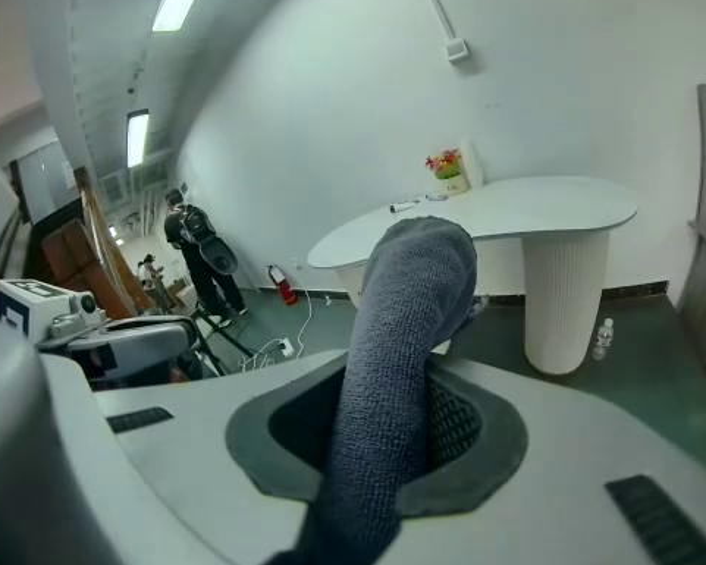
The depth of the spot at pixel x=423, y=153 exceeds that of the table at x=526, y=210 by 39.7 centimeters.
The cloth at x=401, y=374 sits 8.0 centimeters from the camera.
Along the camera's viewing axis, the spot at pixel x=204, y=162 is 206.8 centimeters out.
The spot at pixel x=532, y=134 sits 57.7 centimeters from the camera.
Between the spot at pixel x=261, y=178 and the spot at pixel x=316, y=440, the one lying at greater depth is the spot at pixel x=261, y=178.
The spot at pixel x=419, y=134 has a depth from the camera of 83.8 centimeters.
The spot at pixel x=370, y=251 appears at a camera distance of 71.9 centimeters.
